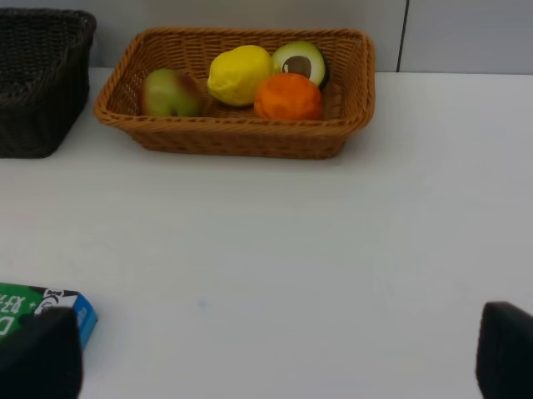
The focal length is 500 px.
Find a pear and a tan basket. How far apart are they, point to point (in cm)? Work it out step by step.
Pear: at (171, 92), depth ≈ 52.8 cm
Tan basket: at (242, 137), depth ≈ 52.3 cm
Gap across the image ≈ 8.9 cm
Depth gap = 52.8 - 52.3 = 0.5 cm
Distance = sqrt(gap across the image^2 + depth gap^2) = sqrt(8.9^2 + 0.5^2) = 8.9 cm
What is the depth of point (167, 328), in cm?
42.0
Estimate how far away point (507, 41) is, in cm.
61.1
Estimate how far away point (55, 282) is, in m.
0.46
